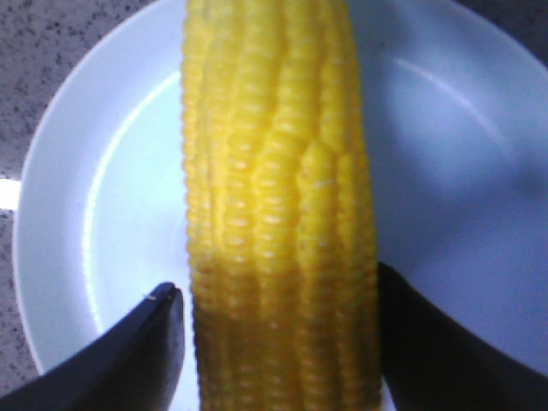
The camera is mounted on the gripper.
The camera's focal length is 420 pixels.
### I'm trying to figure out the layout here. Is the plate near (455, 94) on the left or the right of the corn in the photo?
right

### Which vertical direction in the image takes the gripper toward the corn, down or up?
up

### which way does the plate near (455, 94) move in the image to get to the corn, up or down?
down

